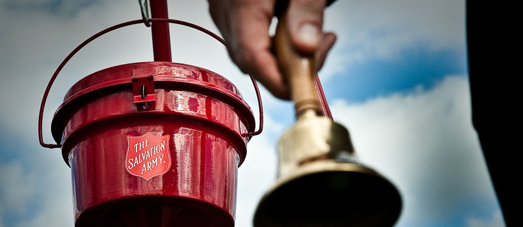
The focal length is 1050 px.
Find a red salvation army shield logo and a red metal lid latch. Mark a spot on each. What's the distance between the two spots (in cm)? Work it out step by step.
Red salvation army shield logo: pixel (148, 155), depth ≈ 137.2 cm
Red metal lid latch: pixel (142, 86), depth ≈ 137.9 cm
Offset in the image plane ≈ 9.0 cm
Depth offset = 137.9 − 137.2 = 0.7 cm
Distance = √(offset in the image plane² + depth offset²) = √(9.0² + 0.7²) = 9.0 cm
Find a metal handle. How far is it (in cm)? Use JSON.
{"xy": [117, 27], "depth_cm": 153.8}
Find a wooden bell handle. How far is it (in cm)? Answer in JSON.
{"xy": [296, 70], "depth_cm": 78.6}
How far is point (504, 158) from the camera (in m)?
0.799
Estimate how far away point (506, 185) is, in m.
0.797
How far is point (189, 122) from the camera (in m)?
1.401
